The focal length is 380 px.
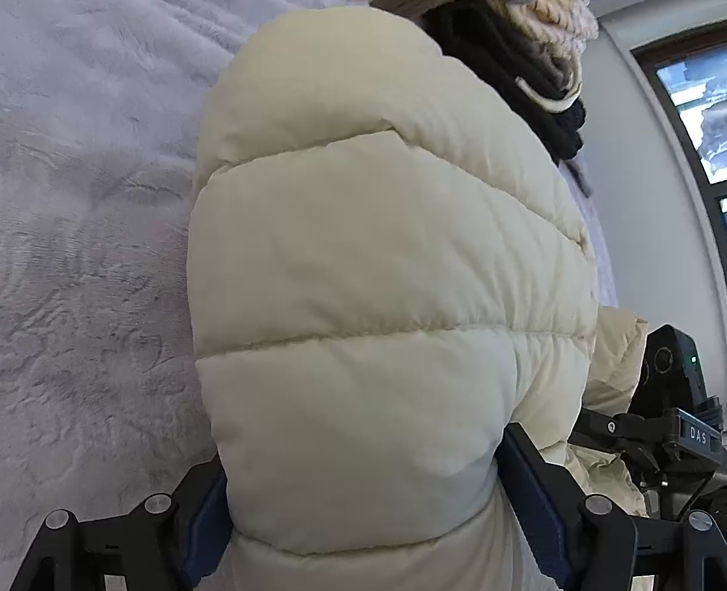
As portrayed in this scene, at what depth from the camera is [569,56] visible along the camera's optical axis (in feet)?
1.908

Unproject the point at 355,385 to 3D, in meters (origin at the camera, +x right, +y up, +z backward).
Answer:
(-0.002, -0.019, -0.080)

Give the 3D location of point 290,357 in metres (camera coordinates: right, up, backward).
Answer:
(-0.016, -0.013, -0.081)

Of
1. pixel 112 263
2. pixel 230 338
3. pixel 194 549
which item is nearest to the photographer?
pixel 194 549

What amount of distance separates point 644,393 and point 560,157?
60.0 cm

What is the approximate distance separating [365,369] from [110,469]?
0.127 metres

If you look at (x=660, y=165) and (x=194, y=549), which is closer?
(x=194, y=549)

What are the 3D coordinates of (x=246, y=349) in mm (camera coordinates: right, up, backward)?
(-27, -12, -84)

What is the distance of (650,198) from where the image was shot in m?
1.084

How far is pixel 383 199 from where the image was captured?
84 millimetres

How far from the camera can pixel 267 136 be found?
0.291 feet

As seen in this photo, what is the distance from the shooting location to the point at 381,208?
8.4 centimetres

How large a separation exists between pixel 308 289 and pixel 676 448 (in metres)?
0.211

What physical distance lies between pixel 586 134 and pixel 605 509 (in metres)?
1.578

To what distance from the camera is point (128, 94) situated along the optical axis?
0.183 m

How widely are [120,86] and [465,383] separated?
25.6cm

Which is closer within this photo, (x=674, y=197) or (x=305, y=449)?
(x=305, y=449)

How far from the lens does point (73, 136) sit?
15.0cm

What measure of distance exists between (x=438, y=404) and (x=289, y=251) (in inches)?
1.89

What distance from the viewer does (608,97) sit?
1.166 meters

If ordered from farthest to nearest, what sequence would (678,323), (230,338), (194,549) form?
(678,323) → (230,338) → (194,549)

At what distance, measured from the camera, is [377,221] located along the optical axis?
83mm

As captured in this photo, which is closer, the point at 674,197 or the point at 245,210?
the point at 245,210
